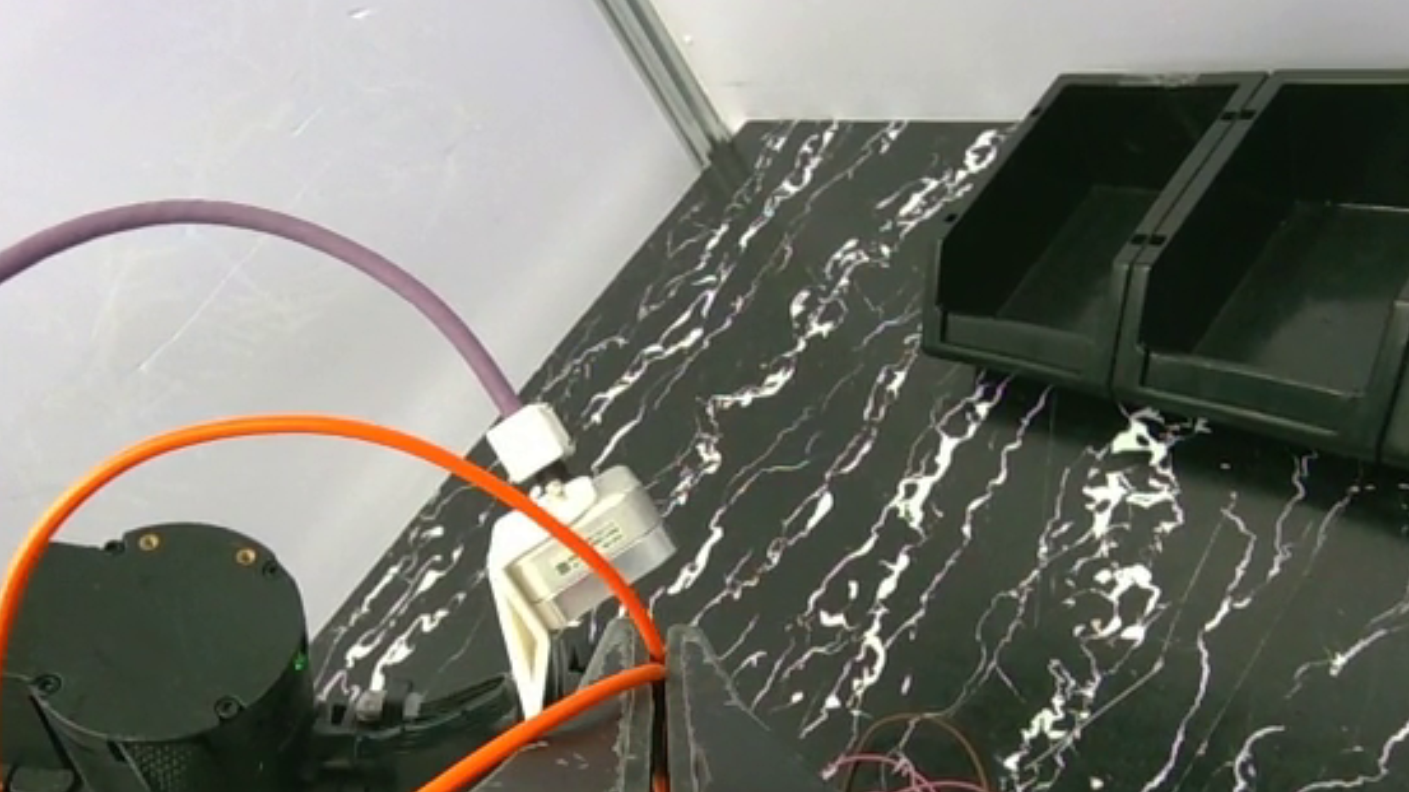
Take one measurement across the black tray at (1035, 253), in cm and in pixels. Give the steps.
Physical size ≈ 18.1 cm
Opposite edges: (993, 365), (1139, 76)
Size in the image = √((1139 - 993)² + (365 - 76)²) = 324 px
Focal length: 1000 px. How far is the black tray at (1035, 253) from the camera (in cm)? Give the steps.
Distance from the camera = focal length × physical size / size in the image = 1000 × 18.1 / 324 = 55.9 cm
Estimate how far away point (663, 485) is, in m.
0.679
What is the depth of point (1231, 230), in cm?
50.7
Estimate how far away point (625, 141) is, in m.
0.913
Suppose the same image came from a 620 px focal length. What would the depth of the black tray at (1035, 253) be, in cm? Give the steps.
Distance from the camera = focal length × physical size / size in the image = 620 × 18.1 / 324 = 34.6 cm
